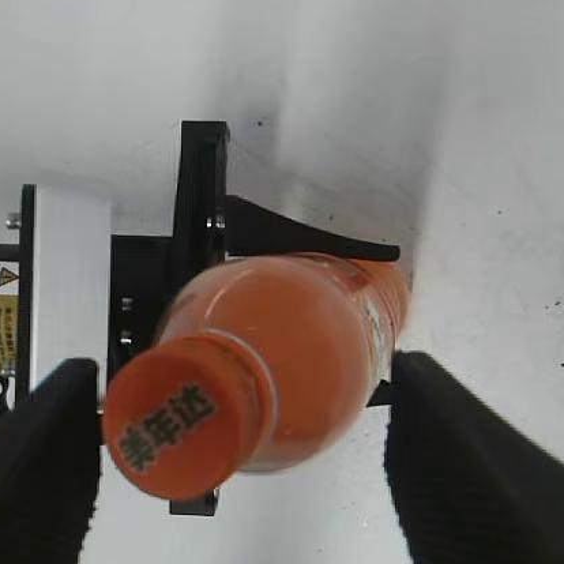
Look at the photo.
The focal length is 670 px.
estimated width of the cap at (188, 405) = 32 millimeters.
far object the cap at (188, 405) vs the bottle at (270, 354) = The bottle.
